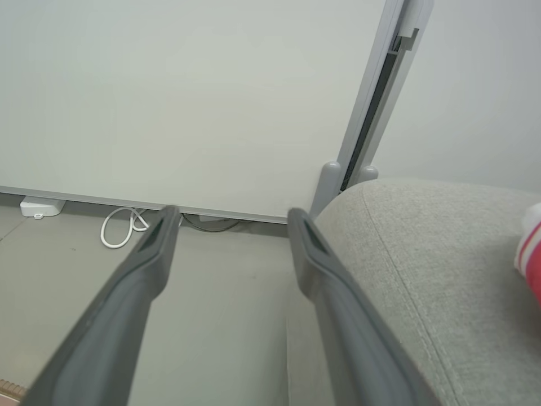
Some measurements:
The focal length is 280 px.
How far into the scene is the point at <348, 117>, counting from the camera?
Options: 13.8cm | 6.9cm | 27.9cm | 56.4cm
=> 56.4cm
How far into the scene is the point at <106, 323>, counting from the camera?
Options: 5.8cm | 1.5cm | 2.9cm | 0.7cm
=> 5.8cm
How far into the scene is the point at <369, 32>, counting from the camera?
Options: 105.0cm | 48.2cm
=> 48.2cm
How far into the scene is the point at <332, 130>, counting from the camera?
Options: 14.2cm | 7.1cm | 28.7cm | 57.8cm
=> 57.8cm
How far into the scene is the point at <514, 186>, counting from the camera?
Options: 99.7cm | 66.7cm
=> 66.7cm
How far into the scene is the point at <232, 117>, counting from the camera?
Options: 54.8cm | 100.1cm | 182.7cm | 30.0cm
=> 54.8cm
